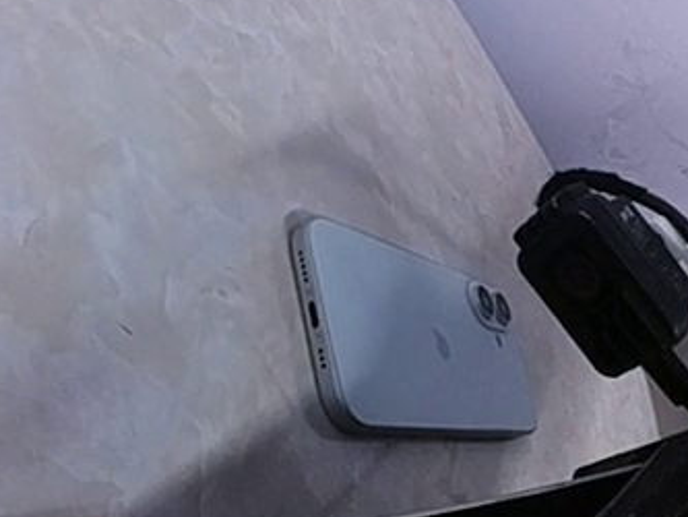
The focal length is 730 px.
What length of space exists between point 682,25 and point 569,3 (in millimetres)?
102

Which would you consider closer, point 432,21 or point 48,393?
point 48,393

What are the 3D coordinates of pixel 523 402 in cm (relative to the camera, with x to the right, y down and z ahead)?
(7.9, 6.2, 31.0)

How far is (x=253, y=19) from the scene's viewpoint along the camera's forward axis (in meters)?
0.275

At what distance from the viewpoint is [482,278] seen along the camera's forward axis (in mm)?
350

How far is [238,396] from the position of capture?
18.2 centimetres

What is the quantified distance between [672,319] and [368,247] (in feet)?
0.359

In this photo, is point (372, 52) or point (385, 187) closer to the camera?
point (385, 187)

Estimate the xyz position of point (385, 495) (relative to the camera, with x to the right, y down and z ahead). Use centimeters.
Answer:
(1.3, 7.2, 21.4)

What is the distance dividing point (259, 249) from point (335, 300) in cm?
2.9

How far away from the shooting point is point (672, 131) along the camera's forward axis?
1.979 ft

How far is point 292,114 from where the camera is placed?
0.873ft

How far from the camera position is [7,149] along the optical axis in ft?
0.503

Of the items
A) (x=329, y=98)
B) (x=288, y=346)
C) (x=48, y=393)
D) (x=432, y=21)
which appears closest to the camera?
(x=48, y=393)

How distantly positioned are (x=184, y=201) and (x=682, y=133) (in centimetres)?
54.0

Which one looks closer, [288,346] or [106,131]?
[106,131]

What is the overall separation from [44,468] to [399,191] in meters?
0.213

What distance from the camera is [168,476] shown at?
153 millimetres

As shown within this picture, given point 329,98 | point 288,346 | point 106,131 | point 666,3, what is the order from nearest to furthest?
1. point 106,131
2. point 288,346
3. point 329,98
4. point 666,3

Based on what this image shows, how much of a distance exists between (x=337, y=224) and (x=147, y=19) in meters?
0.092

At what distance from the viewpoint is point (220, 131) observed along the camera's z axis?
0.226m

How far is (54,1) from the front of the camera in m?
0.187

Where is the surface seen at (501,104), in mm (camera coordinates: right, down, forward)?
(117, -114, 528)
